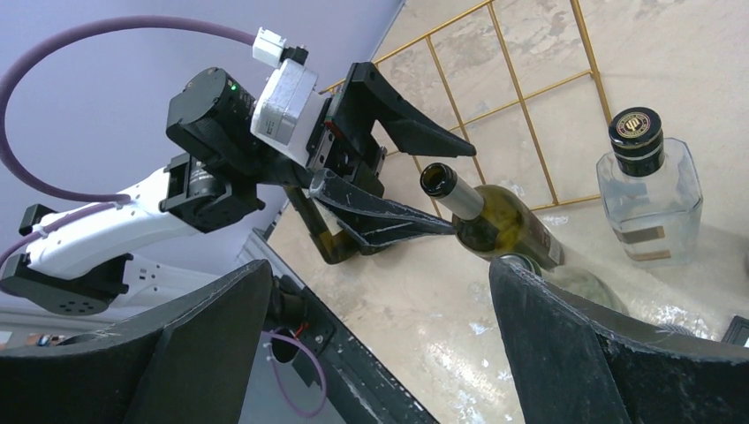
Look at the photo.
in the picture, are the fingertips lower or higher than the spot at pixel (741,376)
higher
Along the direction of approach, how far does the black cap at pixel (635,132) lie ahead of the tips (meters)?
approx. 0.123 m
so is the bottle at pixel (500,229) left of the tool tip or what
no
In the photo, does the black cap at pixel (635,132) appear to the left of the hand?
no
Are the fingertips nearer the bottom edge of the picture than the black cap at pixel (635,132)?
yes
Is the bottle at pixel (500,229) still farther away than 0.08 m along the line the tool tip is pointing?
yes
